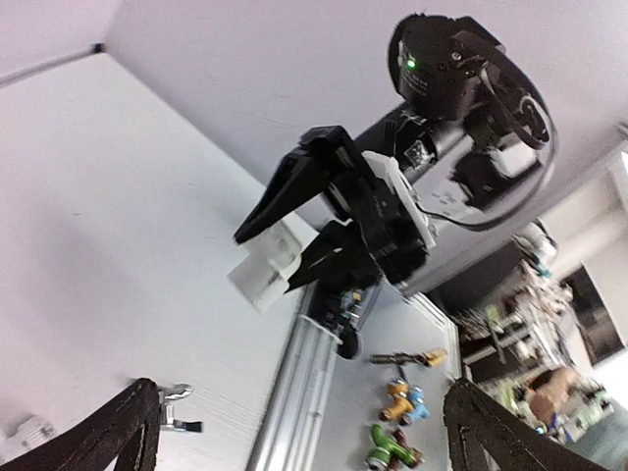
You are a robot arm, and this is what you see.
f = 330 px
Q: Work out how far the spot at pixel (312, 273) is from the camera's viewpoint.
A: 9.9 inches
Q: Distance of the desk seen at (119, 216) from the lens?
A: 18.2 inches
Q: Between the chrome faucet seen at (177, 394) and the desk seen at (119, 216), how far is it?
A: 10.9 inches
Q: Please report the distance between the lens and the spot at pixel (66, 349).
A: 12.2 inches
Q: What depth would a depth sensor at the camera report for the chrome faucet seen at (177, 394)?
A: 14.7 inches
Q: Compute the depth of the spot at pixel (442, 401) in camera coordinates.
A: 28.9 inches
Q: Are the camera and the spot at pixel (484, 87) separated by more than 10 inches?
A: no
